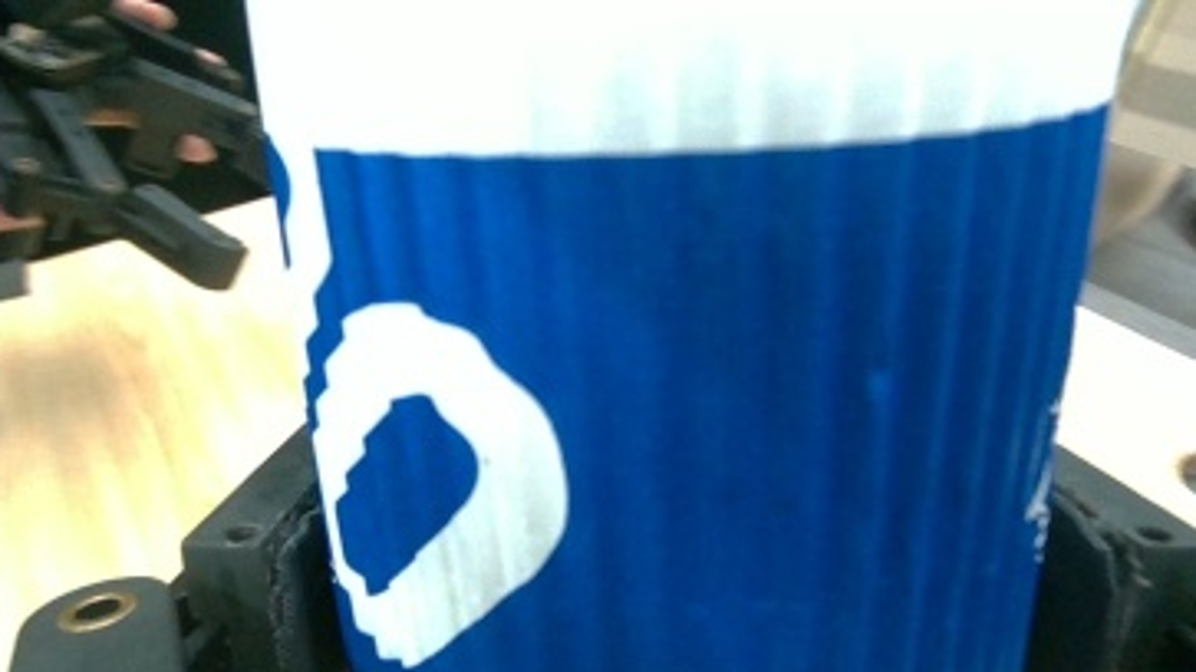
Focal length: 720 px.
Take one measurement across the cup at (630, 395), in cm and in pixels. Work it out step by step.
Physical size ≈ 5.9 cm
Opposite edges: (308, 395), (1059, 395)
Apparent size = 1059 - 308 = 751 px
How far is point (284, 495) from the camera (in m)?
0.071
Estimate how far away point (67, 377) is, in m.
0.387
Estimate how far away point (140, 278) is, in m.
0.462
